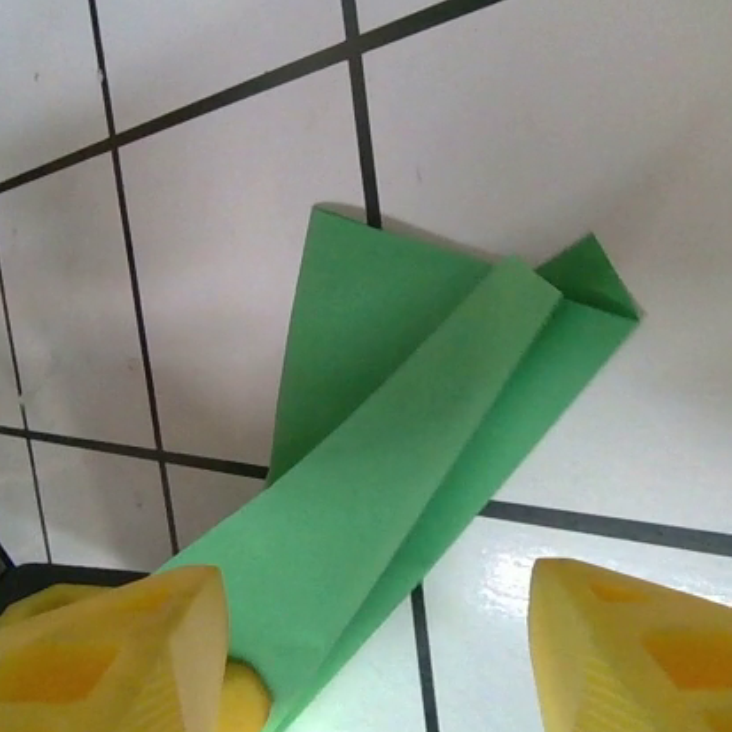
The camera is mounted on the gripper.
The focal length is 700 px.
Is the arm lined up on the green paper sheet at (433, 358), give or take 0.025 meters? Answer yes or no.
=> yes
